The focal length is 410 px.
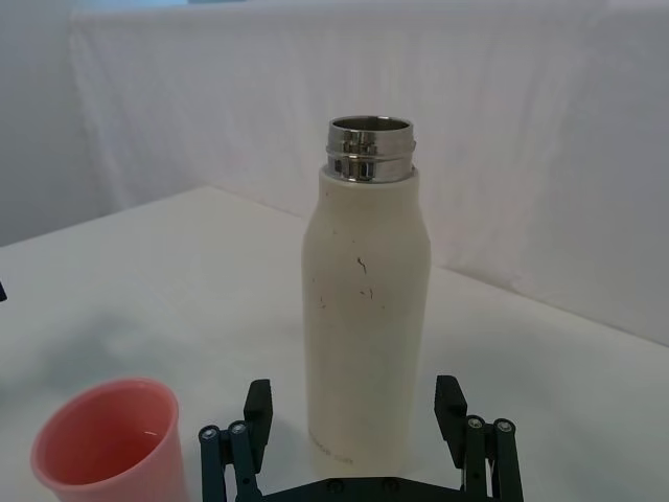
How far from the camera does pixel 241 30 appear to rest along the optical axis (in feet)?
1.914

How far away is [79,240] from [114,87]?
404 millimetres

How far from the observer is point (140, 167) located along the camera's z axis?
906 millimetres

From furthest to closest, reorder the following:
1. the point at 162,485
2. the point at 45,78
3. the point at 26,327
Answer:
the point at 45,78 → the point at 26,327 → the point at 162,485

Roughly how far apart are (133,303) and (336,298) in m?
0.354

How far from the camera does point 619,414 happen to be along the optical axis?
1.057ft

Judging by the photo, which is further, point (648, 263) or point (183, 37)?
point (183, 37)

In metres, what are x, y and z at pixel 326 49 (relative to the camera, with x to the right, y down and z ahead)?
(-0.014, -0.260, 0.511)

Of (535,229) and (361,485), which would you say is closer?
(361,485)

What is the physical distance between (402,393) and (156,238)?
1.658 ft

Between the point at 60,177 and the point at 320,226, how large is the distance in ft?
3.267

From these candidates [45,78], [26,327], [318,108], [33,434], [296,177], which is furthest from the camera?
[45,78]

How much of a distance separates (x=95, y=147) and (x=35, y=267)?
546 millimetres

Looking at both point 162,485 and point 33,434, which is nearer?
point 162,485

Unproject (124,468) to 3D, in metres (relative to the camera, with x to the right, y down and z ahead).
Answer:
(-0.134, 0.133, 0.257)

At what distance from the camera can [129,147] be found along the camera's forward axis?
2.969ft

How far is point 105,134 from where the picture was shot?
94.4cm

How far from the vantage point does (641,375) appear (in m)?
0.360

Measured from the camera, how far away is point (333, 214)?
0.184m

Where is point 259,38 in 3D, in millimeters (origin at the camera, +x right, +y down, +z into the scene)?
(-108, -305, 568)

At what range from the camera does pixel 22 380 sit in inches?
14.02

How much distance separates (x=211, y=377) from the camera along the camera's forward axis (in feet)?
1.182

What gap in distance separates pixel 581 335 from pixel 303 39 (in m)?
0.475
